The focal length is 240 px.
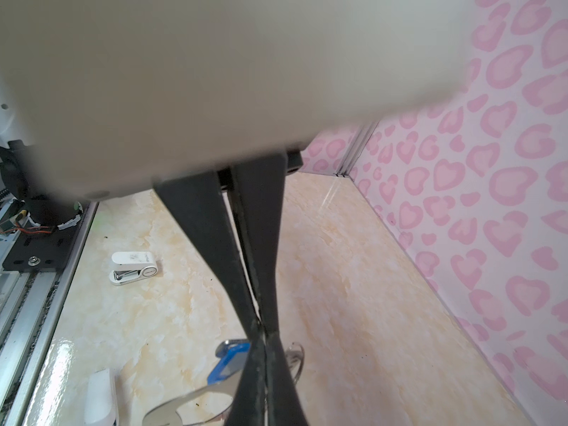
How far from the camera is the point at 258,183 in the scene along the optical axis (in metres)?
0.085

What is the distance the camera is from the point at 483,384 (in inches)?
17.79

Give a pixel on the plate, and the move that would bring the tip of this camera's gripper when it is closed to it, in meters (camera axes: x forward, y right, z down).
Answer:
(183, 405), offset (0.182, -0.112, 0.166)

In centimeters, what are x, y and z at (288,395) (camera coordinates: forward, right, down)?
(6.6, 0.1, 4.7)

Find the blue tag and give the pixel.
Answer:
[228, 362]

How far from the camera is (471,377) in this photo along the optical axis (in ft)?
1.484

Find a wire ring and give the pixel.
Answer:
(295, 355)

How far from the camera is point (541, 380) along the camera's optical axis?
44.9 cm

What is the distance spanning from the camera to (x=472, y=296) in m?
0.546

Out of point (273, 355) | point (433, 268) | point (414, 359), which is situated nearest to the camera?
point (273, 355)

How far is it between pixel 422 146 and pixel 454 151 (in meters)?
0.081

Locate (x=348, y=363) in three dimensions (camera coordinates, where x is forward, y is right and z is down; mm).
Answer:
(388, 99, 224)

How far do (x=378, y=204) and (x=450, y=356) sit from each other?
414mm

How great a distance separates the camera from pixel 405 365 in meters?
0.423

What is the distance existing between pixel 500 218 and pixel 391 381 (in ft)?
1.228

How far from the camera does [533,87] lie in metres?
0.486

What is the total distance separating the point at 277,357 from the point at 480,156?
65.0 cm

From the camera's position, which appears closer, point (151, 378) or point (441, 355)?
point (151, 378)

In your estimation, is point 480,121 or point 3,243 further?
point 480,121

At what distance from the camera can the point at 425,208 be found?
0.649m
